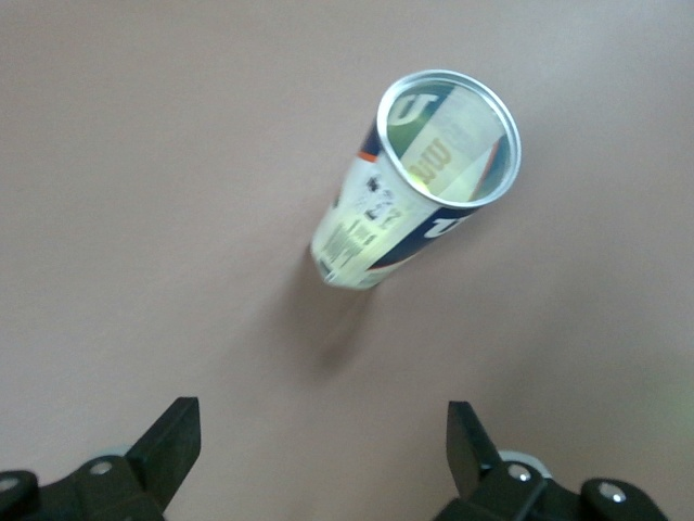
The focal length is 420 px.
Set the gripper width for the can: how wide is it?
The can measures 2.9 in across.
